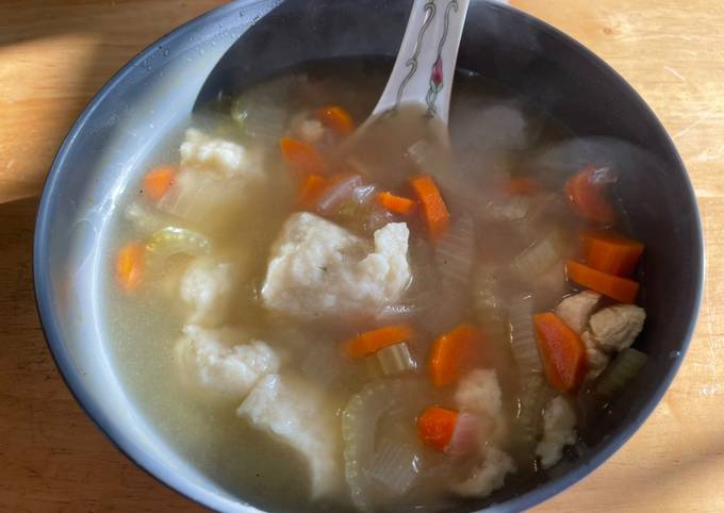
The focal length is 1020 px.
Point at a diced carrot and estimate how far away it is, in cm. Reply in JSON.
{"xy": [560, 351], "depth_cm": 26.8}
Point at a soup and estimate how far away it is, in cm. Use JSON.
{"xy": [369, 299], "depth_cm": 27.6}
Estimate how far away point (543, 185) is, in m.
0.30
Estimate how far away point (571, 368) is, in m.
0.27
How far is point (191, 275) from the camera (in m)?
0.28
